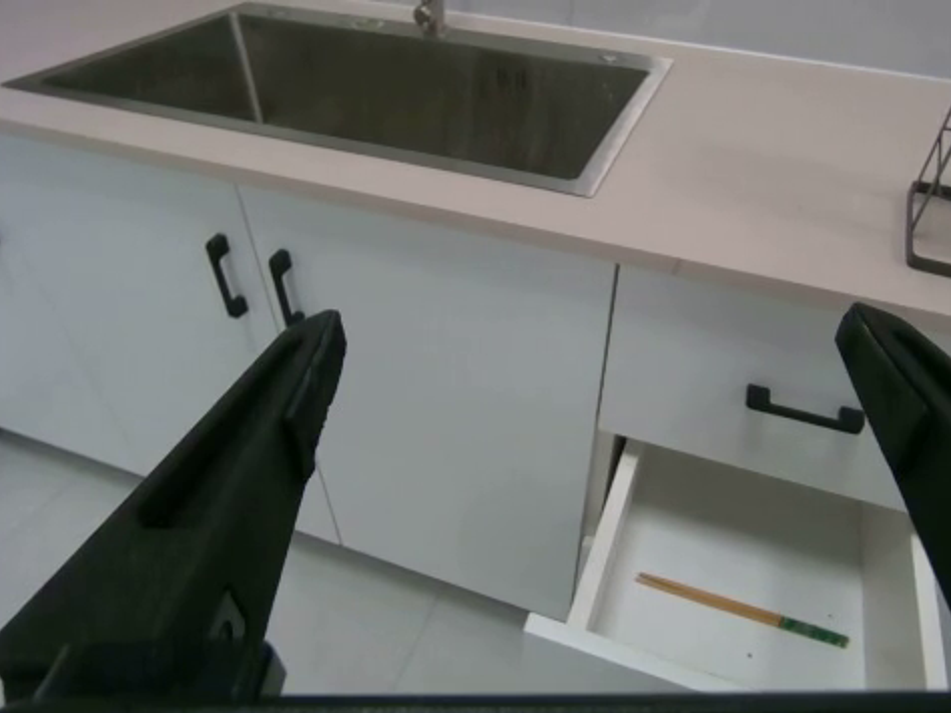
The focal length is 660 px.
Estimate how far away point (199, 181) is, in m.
0.646
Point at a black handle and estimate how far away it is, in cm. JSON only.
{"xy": [847, 422], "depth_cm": 58.2}
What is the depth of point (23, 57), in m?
0.810
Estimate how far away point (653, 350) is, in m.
0.615
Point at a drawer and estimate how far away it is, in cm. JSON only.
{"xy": [807, 553], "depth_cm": 80.6}
